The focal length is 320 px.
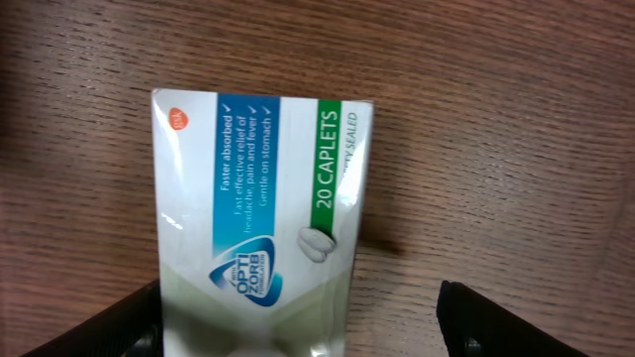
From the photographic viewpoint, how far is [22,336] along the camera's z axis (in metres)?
0.110

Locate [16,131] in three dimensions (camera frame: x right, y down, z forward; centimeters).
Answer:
(-9.0, -1.4, 9.6)

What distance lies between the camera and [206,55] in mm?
95

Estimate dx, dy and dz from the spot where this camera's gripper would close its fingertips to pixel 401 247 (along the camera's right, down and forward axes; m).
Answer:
(0.030, -0.011, 0.016)

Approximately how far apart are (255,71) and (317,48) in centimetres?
2.0

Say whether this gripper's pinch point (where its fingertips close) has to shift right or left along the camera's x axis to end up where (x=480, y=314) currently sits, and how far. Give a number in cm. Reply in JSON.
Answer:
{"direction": "right", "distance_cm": 3.9}

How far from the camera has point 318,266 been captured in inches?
3.05

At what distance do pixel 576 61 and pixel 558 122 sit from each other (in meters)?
0.019

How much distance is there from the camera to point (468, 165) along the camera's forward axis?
0.349 feet

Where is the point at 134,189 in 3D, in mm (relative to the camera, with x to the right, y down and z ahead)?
(-57, 4, 102)

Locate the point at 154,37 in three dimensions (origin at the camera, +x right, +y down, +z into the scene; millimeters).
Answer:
(-47, -41, 93)

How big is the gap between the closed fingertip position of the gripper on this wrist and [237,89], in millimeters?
66

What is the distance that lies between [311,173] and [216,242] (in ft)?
0.090

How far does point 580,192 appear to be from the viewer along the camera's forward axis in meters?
0.111

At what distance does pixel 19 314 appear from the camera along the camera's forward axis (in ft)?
0.355

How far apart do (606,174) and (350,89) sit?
0.094 metres

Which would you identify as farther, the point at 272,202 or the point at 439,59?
the point at 439,59

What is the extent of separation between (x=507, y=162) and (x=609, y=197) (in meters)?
0.041

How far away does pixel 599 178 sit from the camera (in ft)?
0.361

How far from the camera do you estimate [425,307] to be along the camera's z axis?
116mm

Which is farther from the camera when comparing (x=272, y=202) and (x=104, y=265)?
(x=104, y=265)

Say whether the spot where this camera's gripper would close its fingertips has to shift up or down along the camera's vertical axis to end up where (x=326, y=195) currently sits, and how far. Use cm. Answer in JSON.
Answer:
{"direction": "up", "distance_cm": 3.1}

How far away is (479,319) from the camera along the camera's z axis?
0.244 ft

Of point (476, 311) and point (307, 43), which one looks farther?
point (307, 43)

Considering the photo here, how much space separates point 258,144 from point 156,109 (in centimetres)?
2.3
